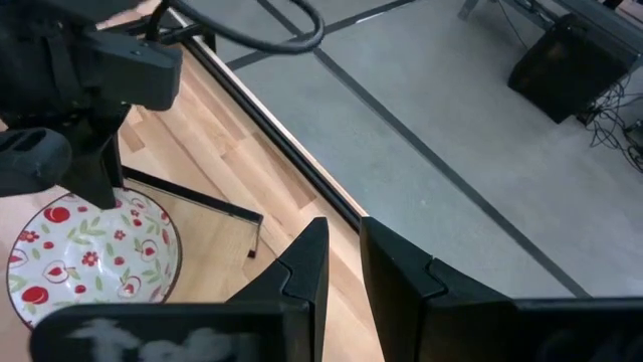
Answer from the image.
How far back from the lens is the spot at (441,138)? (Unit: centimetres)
I'd estimate 197.4 centimetres.
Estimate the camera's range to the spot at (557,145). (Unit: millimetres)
Roughly 2163 millimetres from the viewpoint.
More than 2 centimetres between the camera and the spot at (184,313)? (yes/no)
Yes.
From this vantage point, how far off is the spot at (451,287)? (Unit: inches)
It's roughly 2.5 inches from the lens.
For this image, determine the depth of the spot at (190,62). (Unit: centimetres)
Looks like 67.8 centimetres.
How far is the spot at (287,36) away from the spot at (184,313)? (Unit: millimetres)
Estimated: 2383 millimetres.
